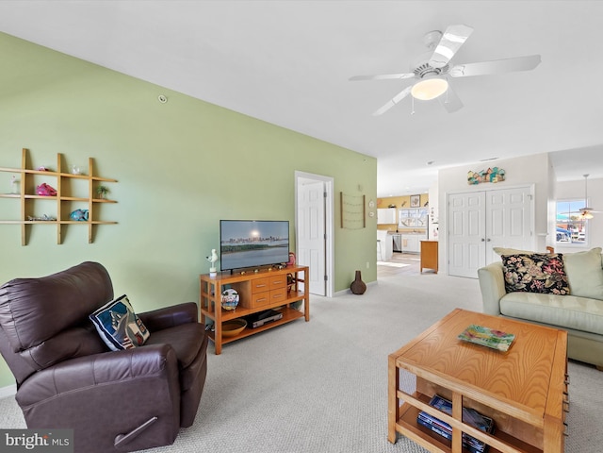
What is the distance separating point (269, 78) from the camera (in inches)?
93.6

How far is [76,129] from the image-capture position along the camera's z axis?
2100 mm

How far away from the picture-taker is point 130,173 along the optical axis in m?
2.34

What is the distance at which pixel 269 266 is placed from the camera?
3115mm

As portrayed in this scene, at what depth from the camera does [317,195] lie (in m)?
4.30

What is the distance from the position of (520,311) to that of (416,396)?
1.68 metres

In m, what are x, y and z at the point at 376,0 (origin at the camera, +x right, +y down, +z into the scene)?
(0.45, -1.37, 1.55)

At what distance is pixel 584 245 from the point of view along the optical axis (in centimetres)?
782

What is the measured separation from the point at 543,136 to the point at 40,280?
593 cm

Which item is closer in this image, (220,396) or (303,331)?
(220,396)

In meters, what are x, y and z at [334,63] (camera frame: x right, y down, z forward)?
(0.27, -1.37, 2.15)

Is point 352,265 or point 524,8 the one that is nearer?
point 524,8

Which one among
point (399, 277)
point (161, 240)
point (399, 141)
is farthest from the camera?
point (399, 277)

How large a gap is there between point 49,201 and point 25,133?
20.2 inches

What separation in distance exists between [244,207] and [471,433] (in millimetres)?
2743

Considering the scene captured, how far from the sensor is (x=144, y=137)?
2424 millimetres

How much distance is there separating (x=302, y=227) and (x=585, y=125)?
13.9 feet

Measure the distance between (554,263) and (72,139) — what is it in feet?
15.4

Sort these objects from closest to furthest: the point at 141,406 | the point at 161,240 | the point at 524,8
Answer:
1. the point at 141,406
2. the point at 524,8
3. the point at 161,240

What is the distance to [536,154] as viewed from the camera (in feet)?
16.2

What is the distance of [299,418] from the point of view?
1.60 m

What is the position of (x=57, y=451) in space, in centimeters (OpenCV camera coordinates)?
(-121, 111, 126)

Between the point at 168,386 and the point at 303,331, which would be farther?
the point at 303,331
